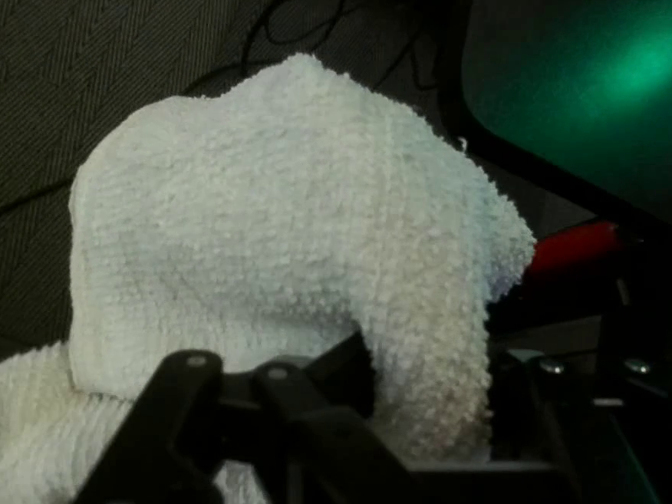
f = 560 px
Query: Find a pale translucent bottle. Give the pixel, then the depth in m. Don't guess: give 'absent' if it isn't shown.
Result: absent
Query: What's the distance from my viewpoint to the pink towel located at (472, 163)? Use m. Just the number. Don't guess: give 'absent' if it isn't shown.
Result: absent
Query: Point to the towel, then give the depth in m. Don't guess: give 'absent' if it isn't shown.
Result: (284, 212), 0.134 m
